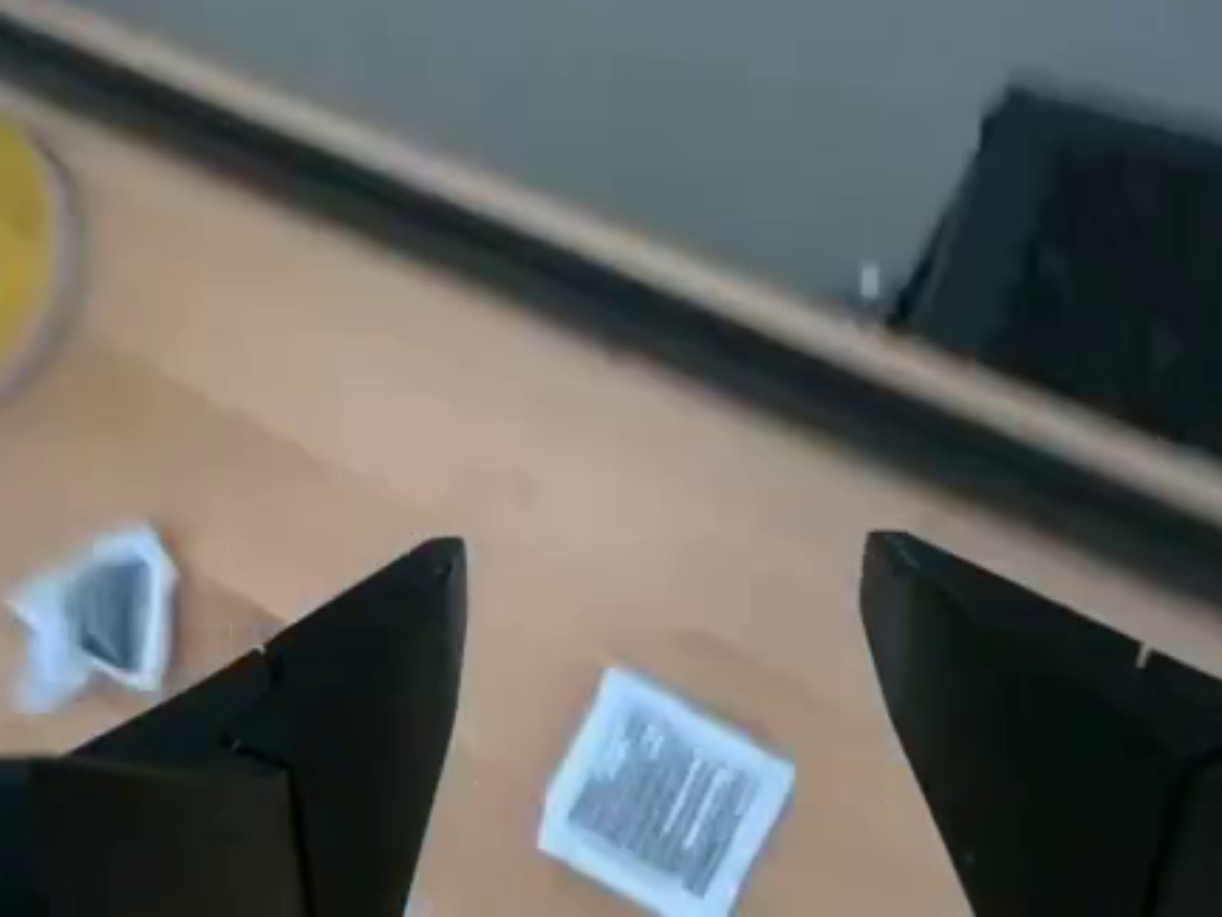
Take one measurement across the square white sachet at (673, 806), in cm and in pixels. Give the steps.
Actual span ~ 5.3 cm
Edges: (568, 751), (760, 853)
Apparent span = sqrt((760 - 568)**2 + (853 - 751)**2) = 217 px
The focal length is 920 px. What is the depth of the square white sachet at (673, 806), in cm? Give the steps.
Distance from the camera = focal length * actual span / apparent span = 920 * 5.3 / 217 = 22.5 cm
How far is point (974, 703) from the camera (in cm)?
8.1
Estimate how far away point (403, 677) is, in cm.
7.9
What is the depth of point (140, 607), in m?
0.266
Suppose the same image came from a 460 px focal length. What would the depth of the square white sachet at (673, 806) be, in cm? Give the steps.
Distance from the camera = focal length * actual span / apparent span = 460 * 5.3 / 217 = 11.2 cm
